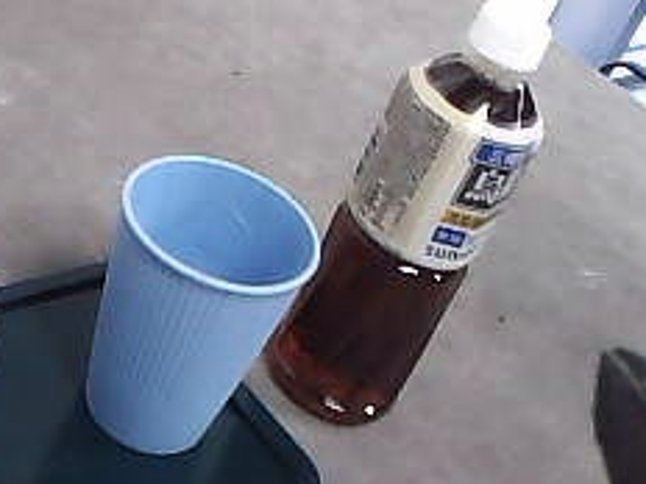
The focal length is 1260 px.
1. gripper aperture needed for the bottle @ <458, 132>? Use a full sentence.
Edge to edge, the bottle @ <458, 132> spans 6.0 cm.
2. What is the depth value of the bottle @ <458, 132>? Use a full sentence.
The camera sees the bottle @ <458, 132> at a depth of 52.1 cm.
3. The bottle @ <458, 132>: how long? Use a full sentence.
The estimate for the length of the bottle @ <458, 132> is 21.4 cm.
